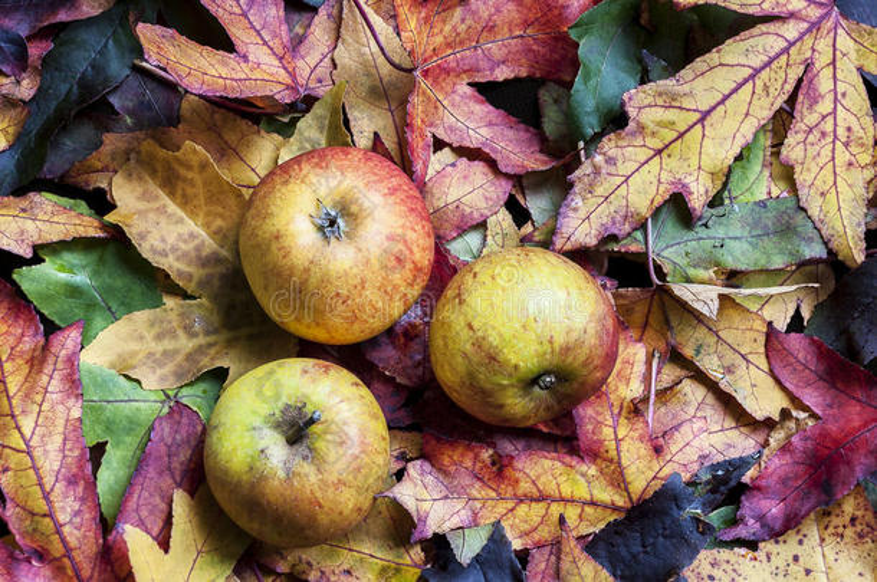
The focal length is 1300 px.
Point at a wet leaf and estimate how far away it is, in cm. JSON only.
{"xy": [189, 266], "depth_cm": 47.5}
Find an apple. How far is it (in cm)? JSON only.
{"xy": [337, 245], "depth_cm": 44.8}
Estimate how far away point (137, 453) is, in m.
0.462
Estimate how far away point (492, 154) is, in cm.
49.1
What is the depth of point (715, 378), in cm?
48.7
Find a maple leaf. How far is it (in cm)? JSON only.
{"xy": [568, 476], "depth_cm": 47.2}
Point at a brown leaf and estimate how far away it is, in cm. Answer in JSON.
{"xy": [463, 196], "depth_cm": 49.1}
